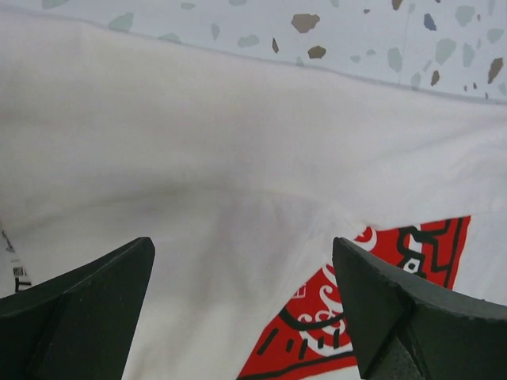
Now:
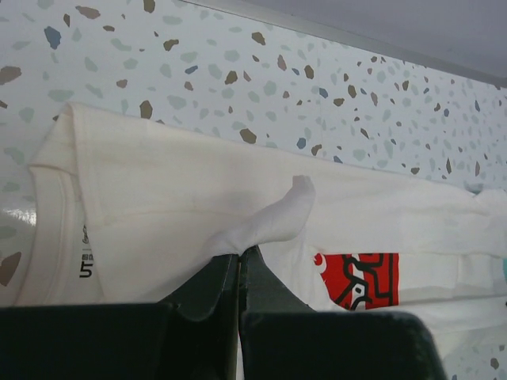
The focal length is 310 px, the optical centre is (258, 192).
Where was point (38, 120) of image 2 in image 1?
out of view
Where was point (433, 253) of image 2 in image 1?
out of view
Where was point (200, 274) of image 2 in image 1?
on the gripper
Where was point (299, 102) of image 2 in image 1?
out of view
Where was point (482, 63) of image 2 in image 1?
out of view
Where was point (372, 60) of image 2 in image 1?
out of view
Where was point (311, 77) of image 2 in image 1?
out of view
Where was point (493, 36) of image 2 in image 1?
out of view
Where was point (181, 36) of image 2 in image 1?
out of view
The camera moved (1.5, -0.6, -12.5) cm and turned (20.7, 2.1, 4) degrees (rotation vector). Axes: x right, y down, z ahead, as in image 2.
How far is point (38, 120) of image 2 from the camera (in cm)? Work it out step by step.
Same point in image 1: out of view, so can't triangulate
Estimated depth: about 27.2 cm
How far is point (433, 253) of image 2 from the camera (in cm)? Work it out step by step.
Same point in image 1: out of view, so can't triangulate
Estimated depth: about 45.2 cm
